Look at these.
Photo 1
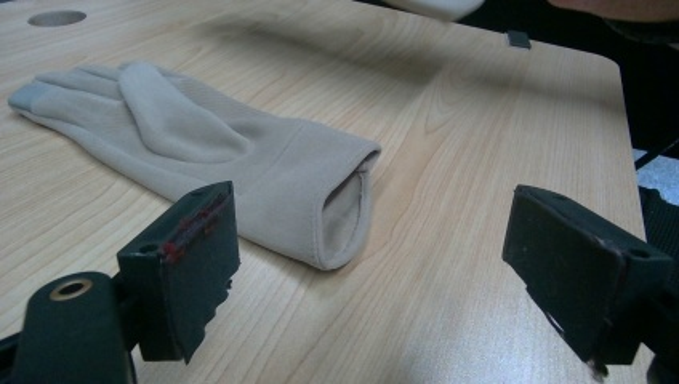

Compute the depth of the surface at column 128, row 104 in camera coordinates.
212 millimetres
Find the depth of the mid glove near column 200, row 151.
207 millimetres
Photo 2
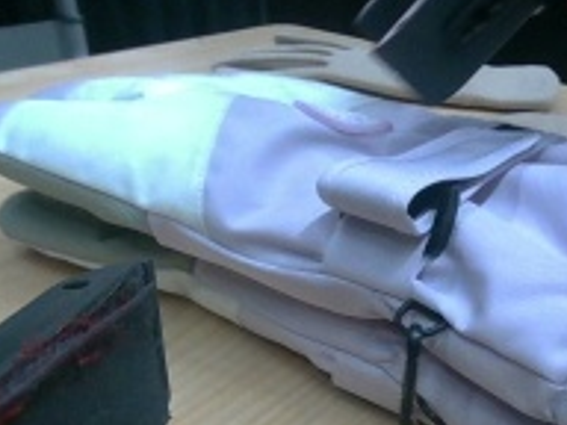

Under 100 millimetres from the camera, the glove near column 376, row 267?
Nope
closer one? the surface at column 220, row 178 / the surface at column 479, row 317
The surface at column 479, row 317
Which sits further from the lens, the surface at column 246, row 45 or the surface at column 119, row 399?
The surface at column 246, row 45
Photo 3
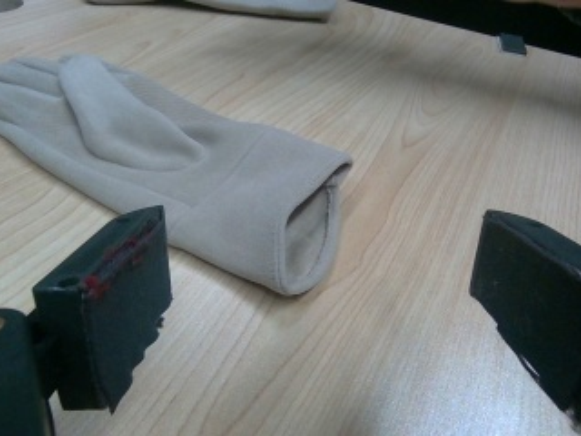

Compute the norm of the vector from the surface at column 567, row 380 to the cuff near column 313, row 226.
119 millimetres
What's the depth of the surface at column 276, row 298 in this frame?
152 millimetres
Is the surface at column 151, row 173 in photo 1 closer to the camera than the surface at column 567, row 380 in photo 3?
Nope
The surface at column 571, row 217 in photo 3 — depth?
201 millimetres
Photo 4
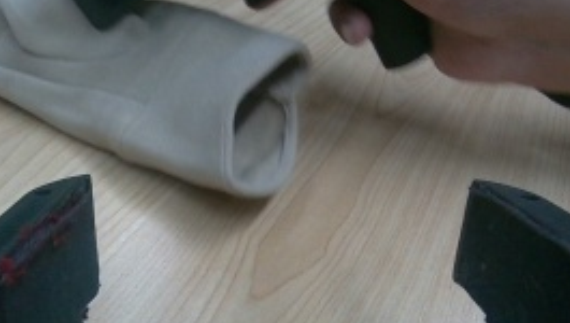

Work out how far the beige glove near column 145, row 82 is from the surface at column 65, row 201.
119 millimetres
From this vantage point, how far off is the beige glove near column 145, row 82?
193 millimetres
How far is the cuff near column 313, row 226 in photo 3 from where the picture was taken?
180 millimetres
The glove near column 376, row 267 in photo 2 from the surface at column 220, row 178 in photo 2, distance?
56 millimetres
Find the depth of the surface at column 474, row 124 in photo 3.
261 millimetres
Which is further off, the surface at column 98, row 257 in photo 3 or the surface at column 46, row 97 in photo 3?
The surface at column 46, row 97 in photo 3
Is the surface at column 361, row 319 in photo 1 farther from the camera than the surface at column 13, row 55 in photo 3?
Nope
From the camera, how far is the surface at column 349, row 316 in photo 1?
138 millimetres
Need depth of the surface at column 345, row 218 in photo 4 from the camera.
189 millimetres
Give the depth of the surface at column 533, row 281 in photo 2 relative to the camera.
126 millimetres
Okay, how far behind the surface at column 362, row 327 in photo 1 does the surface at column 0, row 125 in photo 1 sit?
80 millimetres
